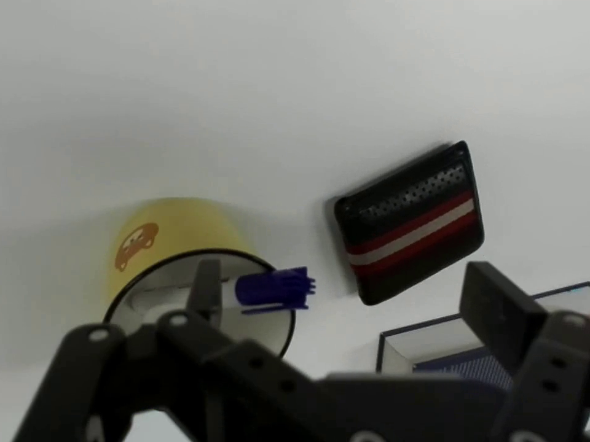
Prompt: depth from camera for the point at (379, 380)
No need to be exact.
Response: 0.10 m.

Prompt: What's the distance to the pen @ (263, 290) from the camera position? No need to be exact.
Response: 0.20 m.

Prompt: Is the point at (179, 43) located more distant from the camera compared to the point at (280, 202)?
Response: No.

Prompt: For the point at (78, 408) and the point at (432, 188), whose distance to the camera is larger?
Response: The point at (432, 188).

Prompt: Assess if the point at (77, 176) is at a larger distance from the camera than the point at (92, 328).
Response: Yes.

